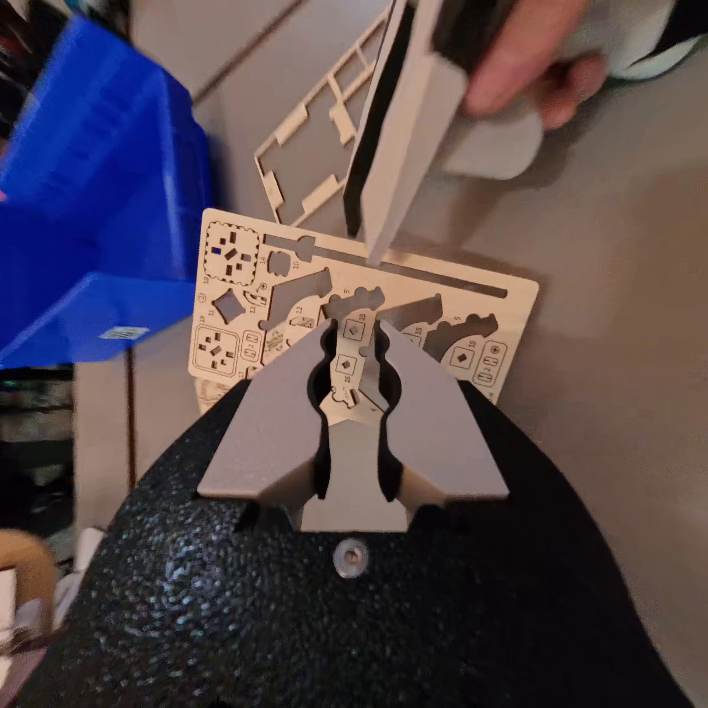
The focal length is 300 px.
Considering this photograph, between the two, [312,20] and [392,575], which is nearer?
[392,575]

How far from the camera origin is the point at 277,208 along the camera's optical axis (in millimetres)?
253

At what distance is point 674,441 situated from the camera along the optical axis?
0.416ft

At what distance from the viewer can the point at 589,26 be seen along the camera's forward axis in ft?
0.365

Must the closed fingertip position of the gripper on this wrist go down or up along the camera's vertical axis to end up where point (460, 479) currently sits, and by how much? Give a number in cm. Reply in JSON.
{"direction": "down", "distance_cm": 4.3}

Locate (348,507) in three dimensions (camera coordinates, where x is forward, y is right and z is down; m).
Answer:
(0.205, -0.004, 0.106)

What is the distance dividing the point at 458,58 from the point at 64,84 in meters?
0.365

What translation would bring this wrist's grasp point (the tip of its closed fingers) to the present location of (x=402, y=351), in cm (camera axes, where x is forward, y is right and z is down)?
(-4.3, 1.8, 1.4)

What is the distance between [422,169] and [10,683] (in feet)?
1.307

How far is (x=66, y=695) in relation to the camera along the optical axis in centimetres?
3.8

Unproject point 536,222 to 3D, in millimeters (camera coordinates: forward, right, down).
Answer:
(157, 97, -69)

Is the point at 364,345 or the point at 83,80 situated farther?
the point at 83,80

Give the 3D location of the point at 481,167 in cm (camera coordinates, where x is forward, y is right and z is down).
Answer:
(11.3, 4.9, -7.1)

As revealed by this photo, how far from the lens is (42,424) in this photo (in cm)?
200.2

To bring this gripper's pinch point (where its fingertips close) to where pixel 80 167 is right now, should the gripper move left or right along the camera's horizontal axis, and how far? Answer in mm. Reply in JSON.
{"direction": "left", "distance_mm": 304}

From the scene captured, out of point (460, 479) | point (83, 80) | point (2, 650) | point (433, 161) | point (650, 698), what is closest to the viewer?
point (650, 698)

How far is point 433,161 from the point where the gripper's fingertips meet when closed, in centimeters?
7.7

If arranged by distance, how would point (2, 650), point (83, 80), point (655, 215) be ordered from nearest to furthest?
point (655, 215), point (2, 650), point (83, 80)

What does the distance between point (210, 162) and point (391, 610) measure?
0.385 metres

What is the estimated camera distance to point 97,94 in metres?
0.267

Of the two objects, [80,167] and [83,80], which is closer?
[83,80]

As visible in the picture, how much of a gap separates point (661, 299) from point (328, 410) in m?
0.164

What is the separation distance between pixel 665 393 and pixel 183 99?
0.407 m

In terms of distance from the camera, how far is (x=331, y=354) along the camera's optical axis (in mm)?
125

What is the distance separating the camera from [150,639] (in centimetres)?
4.1

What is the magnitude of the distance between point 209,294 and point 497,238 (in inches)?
6.37

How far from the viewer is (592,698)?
37 millimetres
